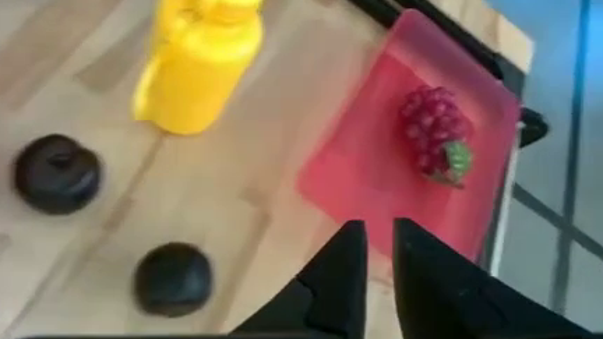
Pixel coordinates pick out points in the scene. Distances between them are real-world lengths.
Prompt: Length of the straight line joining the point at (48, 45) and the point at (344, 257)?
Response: About 40.6 centimeters

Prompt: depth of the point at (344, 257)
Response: About 8.4 centimeters

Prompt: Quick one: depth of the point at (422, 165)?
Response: About 49.4 centimeters

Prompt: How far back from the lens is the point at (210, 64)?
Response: About 31.4 centimeters

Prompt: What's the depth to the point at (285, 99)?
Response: About 48.1 centimeters

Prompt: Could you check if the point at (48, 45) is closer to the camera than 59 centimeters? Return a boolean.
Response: True

